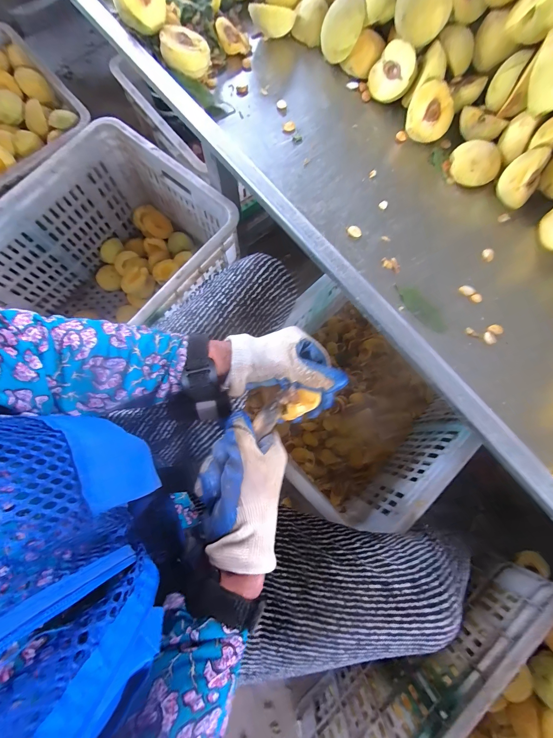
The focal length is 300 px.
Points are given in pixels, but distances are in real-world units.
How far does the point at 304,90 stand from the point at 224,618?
0.648 m

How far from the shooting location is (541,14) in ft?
1.081

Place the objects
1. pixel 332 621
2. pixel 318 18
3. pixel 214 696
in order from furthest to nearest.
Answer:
pixel 318 18 > pixel 332 621 > pixel 214 696

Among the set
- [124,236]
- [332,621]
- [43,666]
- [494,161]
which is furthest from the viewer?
[124,236]

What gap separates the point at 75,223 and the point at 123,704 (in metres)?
0.783

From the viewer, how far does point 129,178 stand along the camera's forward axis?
0.699m

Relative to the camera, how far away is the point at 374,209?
40.9cm

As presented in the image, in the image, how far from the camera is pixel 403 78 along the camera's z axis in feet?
1.378

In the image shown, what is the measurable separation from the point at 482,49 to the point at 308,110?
230 mm

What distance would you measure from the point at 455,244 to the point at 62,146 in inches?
27.73

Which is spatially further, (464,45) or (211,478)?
(464,45)

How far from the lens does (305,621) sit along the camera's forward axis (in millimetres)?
319

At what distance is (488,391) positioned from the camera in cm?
34.9

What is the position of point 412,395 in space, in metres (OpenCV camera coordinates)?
(0.319, 0.061, 0.711)

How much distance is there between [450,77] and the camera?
42.6cm

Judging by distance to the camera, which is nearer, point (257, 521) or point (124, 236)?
point (257, 521)

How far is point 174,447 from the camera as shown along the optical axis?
0.402 meters

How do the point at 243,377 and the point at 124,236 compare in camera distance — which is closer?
the point at 243,377

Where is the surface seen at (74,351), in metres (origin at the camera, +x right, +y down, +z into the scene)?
(-0.173, -0.015, 0.260)

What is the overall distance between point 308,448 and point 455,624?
1.134ft

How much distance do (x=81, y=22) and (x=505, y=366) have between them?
4.567 feet

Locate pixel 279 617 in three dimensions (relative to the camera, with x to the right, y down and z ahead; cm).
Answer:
(0.3, 26.5, 32.4)

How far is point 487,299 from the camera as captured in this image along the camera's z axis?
0.380 meters
